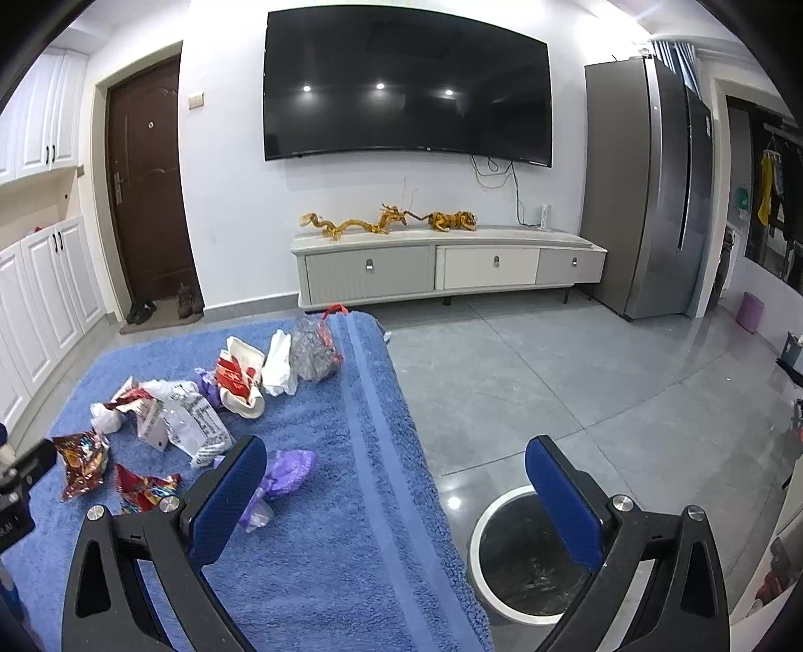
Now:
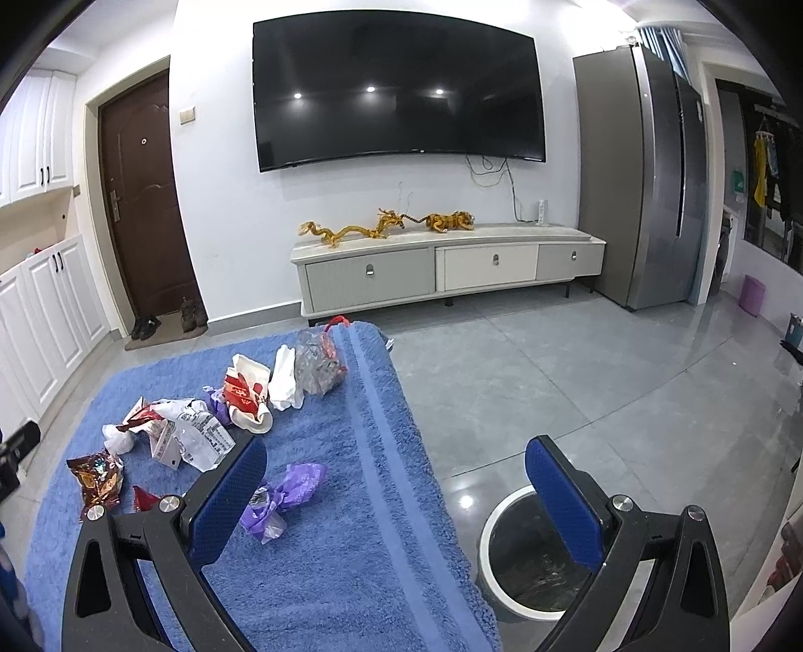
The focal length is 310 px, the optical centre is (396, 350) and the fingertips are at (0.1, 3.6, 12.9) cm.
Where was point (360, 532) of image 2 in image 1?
[350, 524]
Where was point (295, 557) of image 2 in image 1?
[281, 548]
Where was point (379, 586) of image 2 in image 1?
[368, 582]
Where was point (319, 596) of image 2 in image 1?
[304, 590]
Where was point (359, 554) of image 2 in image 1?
[348, 548]
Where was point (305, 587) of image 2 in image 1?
[291, 580]
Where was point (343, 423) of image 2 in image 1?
[336, 411]
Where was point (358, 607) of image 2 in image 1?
[345, 603]
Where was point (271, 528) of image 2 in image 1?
[257, 516]
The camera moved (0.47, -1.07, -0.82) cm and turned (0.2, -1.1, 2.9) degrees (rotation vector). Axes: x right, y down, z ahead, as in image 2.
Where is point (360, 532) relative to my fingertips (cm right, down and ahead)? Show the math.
Match in image 1: (350, 524)
Lens distortion: too large to triangulate
Depth by eye ≈ 22.8 cm
Right of the camera ≈ -3.0 cm
Down from the camera ≈ 15.4 cm
From the fingertips = (right, down, depth) - fingertips = (-3.0, 15.4, 22.8) - (0.1, 3.6, 12.9) = (-3.1, 11.8, 9.9) cm
Is that point where the fingertips would close? no
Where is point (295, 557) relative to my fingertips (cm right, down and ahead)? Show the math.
Match in image 1: (281, 548)
Lens distortion: too large to triangulate
Depth by eye ≈ 20.5 cm
Right of the camera ≈ -8.4 cm
Down from the camera ≈ 17.3 cm
From the fingertips = (right, down, depth) - fingertips = (-8.4, 17.3, 20.5) - (0.1, 3.6, 12.9) = (-8.5, 13.7, 7.6) cm
Is that point where the fingertips would close? no
